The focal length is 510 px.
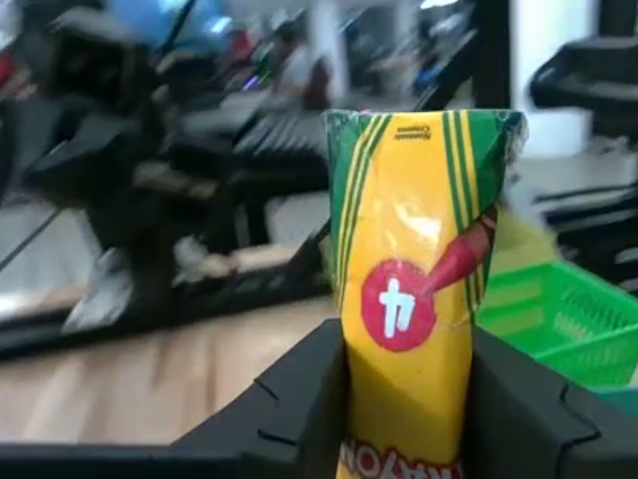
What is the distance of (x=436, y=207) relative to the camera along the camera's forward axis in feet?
0.270

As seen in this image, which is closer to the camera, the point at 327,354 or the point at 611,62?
the point at 327,354

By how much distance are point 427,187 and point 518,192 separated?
0.473m

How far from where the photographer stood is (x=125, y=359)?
1.515 feet

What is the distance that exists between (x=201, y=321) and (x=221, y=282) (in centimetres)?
4.9

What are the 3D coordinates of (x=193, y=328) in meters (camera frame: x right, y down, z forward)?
(-0.120, 0.085, 0.500)

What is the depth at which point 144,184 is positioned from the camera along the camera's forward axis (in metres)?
0.329

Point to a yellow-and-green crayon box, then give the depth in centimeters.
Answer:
[417, 275], 8.3 centimeters

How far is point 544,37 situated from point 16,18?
3.791 metres

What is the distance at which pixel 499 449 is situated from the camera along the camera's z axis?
0.247 feet

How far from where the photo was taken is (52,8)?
1.116ft

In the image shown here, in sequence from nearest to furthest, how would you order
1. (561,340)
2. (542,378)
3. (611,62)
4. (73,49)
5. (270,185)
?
1. (542,378)
2. (73,49)
3. (561,340)
4. (611,62)
5. (270,185)

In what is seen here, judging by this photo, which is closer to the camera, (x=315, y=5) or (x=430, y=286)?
(x=430, y=286)

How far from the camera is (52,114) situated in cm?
30.6

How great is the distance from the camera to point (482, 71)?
0.483m

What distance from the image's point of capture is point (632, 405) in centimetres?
24.4

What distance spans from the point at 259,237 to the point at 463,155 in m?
1.330

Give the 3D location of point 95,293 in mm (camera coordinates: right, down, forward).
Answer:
(-225, 55, 531)
